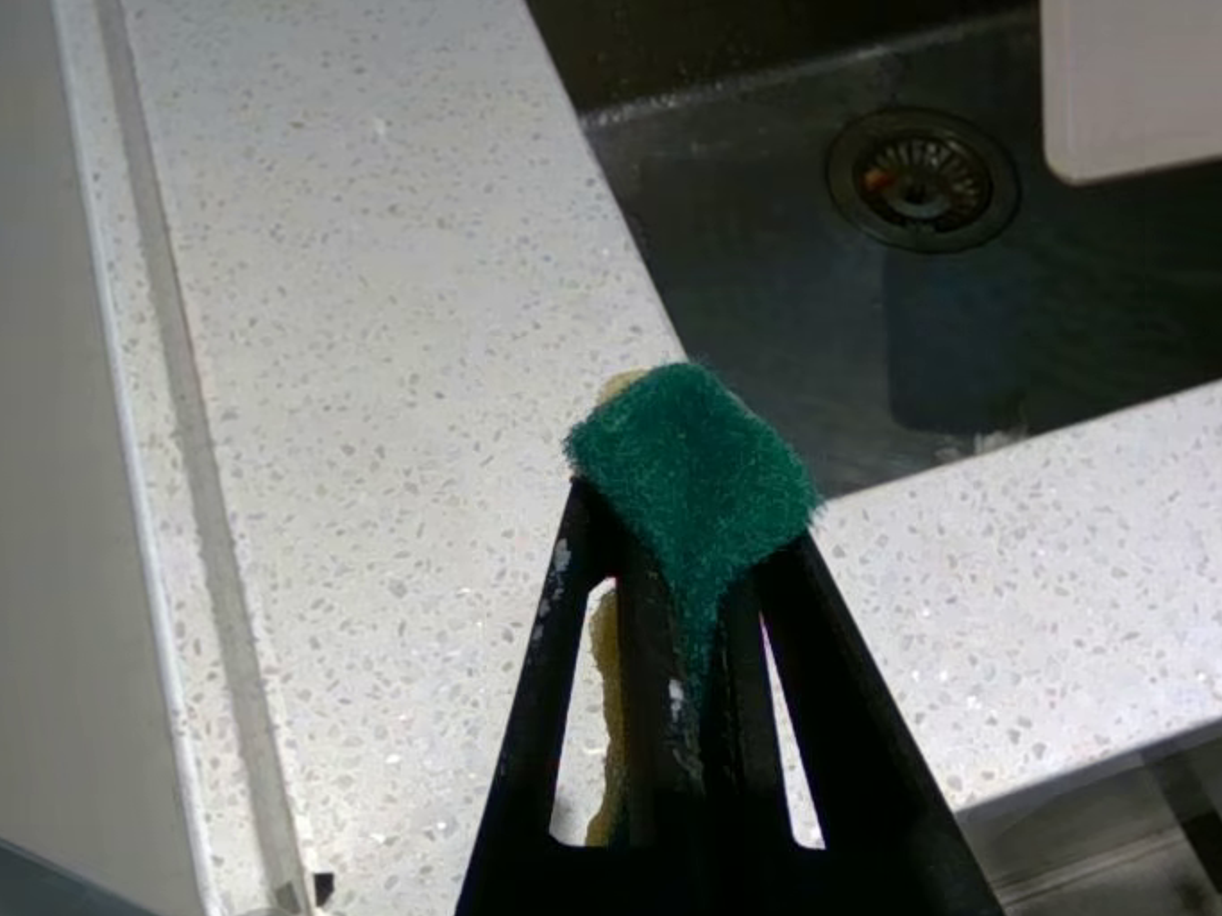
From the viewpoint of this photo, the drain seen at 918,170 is 71.8 cm away.
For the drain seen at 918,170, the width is 11.5 cm.
